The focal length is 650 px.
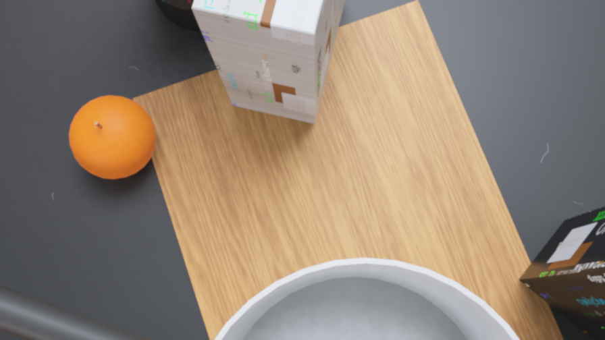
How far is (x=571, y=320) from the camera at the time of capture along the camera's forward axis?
459mm

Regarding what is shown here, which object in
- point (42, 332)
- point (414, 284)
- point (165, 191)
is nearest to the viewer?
point (42, 332)

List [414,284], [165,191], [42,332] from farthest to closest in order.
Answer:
[165,191]
[414,284]
[42,332]

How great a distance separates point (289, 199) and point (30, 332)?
206 mm

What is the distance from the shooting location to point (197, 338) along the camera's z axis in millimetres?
470

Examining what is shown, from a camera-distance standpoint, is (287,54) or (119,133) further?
(119,133)

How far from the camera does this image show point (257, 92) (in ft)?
1.490

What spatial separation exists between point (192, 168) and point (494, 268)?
9.25 inches

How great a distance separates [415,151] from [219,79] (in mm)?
160

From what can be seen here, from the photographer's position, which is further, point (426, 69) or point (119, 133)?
point (426, 69)

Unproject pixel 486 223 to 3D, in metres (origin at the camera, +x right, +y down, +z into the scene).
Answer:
(0.135, 0.039, 0.480)

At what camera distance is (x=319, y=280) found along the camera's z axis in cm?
45.7

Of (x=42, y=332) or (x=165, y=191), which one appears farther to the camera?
(x=165, y=191)

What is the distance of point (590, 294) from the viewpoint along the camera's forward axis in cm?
38.1

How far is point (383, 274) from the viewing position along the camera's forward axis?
0.425 m

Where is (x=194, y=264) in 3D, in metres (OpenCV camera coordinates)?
(-0.079, 0.069, 0.479)

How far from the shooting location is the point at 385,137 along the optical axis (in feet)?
1.624

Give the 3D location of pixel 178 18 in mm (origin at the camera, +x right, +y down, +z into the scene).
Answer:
(-95, -116, 500)

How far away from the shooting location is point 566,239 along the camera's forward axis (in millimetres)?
435

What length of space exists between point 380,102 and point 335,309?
15.9 cm

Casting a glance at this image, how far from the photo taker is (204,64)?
1.678 feet

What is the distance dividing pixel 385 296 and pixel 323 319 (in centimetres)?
4.7

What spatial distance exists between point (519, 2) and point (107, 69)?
0.329 m
